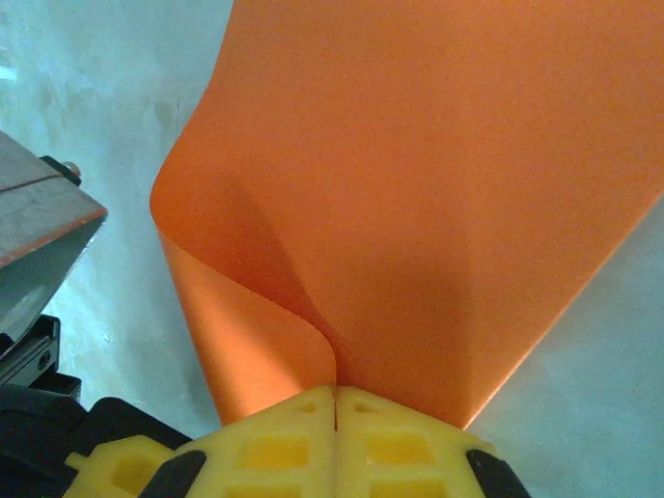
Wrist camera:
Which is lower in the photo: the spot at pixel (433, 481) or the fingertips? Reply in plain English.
In the photo, the spot at pixel (433, 481) appears lower than the fingertips.

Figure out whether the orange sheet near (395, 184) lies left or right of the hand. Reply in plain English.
I'm going with right.

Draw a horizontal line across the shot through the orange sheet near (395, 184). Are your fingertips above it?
No.

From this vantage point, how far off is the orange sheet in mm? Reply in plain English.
The depth is 75 millimetres.

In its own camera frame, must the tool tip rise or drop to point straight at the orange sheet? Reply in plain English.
Shift up, then it points at the orange sheet.

